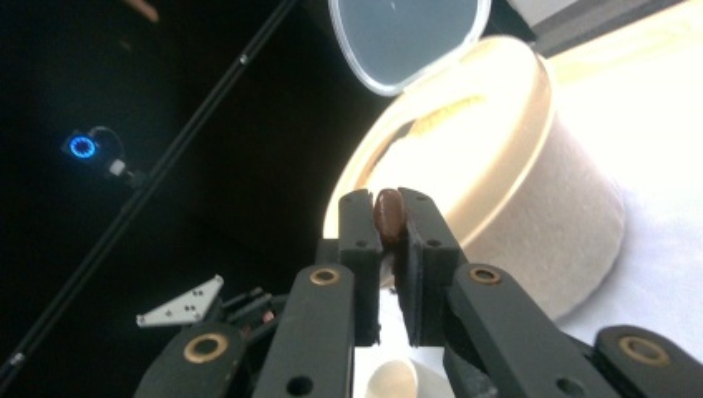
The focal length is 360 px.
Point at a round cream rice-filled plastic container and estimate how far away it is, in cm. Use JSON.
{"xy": [543, 218], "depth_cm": 20.1}
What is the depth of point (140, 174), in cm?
110.2
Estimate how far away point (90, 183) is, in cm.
105.6
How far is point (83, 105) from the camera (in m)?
1.048
